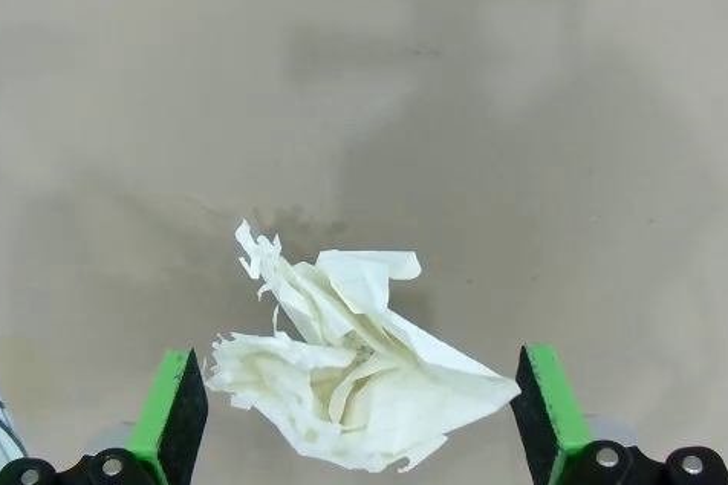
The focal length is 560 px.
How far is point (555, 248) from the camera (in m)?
0.16
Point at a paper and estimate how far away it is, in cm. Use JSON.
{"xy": [370, 393], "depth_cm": 13.4}
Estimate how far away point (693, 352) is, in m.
0.17
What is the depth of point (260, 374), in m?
0.14
